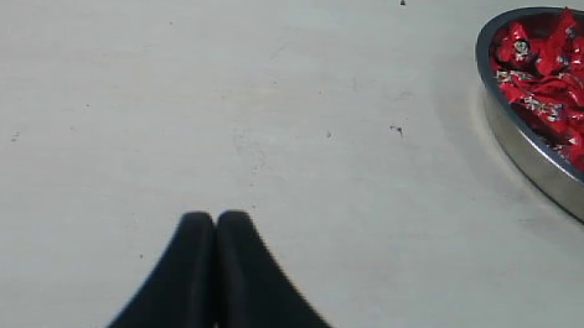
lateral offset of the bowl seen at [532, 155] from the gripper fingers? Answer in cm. right: 19.5cm
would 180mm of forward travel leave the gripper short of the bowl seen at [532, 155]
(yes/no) yes
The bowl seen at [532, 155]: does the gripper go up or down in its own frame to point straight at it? down
